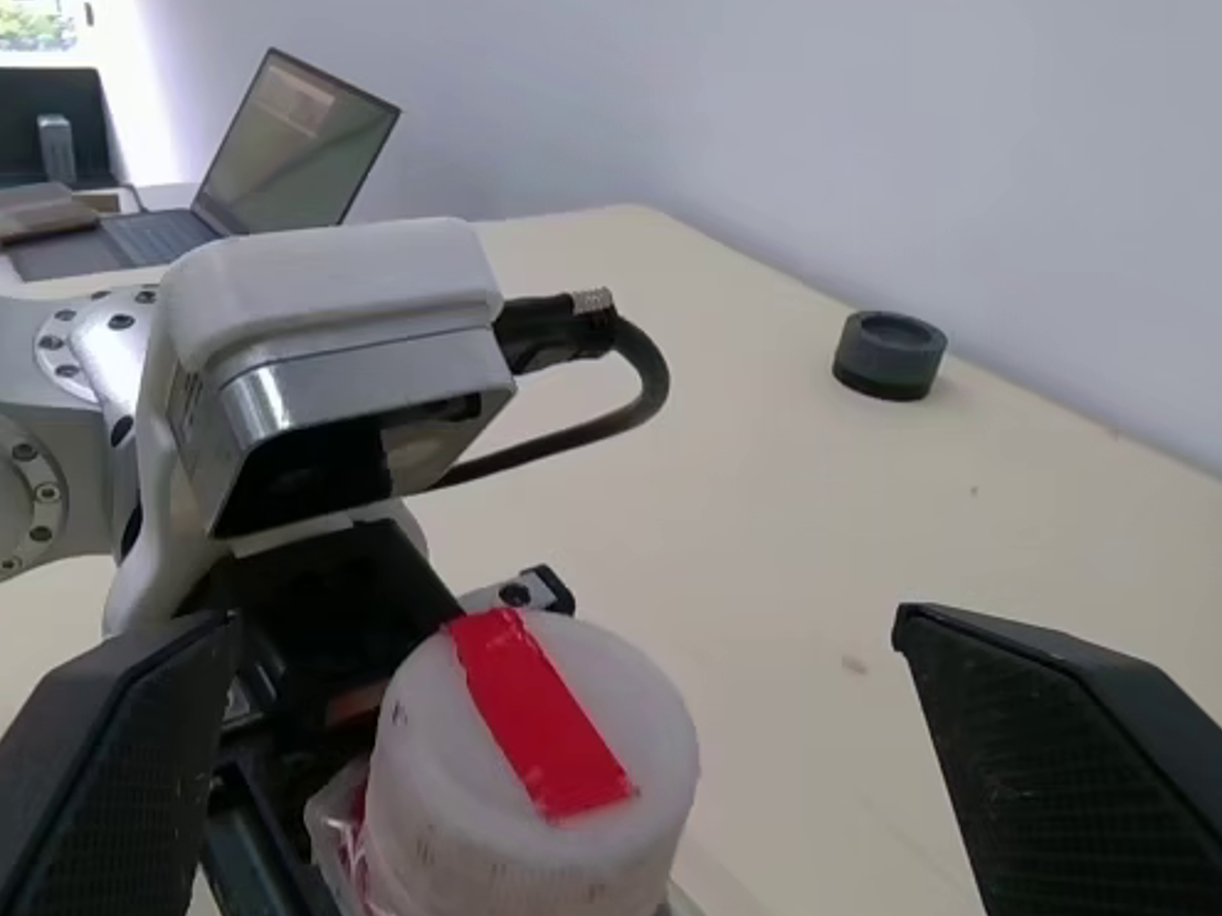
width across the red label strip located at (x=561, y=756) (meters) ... 0.01
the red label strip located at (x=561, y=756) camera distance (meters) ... 0.11
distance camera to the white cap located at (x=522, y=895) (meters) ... 0.11
